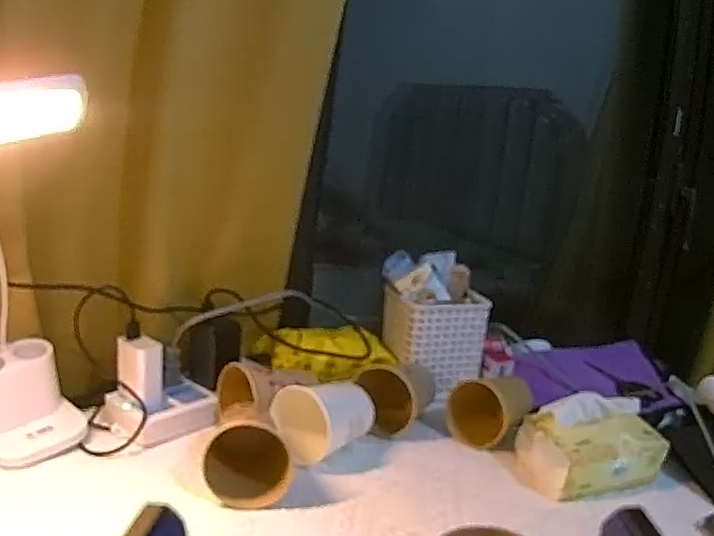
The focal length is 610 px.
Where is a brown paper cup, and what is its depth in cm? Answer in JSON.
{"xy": [484, 406], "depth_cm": 61.3}
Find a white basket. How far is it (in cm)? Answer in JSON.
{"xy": [440, 334], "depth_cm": 67.2}
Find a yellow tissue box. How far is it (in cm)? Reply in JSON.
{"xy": [606, 456], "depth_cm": 51.9}
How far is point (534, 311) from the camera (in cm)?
119.7
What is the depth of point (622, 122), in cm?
116.8
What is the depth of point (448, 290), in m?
0.691
